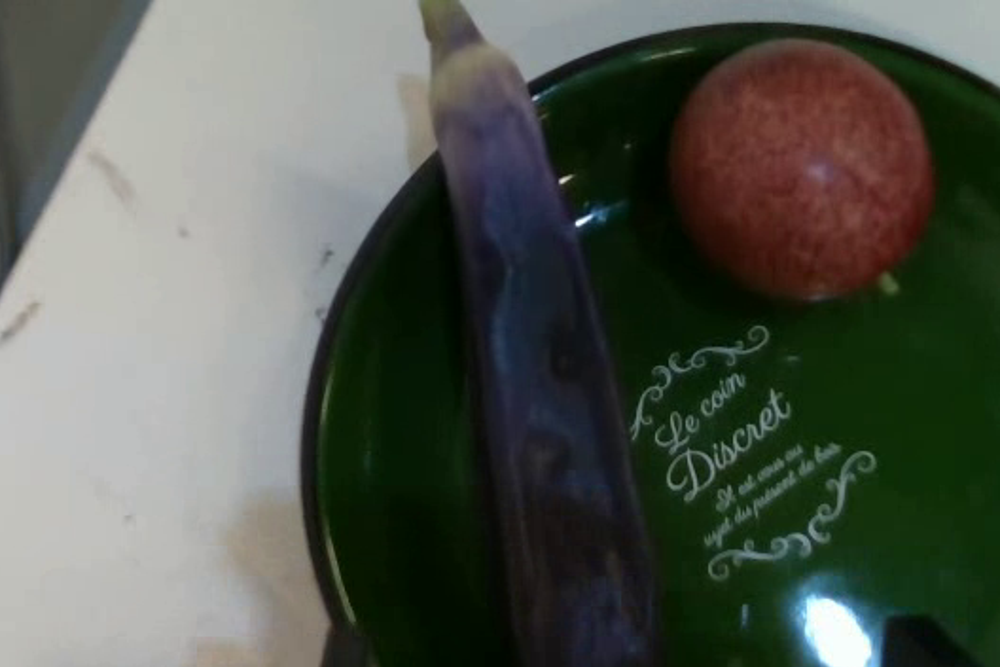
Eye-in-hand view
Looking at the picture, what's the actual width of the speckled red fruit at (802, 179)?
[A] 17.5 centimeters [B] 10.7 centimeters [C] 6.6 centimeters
[C] 6.6 centimeters
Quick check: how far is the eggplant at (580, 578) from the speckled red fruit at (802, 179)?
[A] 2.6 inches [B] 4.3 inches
[B] 4.3 inches
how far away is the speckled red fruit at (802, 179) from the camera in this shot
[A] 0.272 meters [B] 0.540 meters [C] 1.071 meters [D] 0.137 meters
[A] 0.272 meters
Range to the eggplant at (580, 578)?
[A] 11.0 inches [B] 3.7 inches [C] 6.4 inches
[A] 11.0 inches
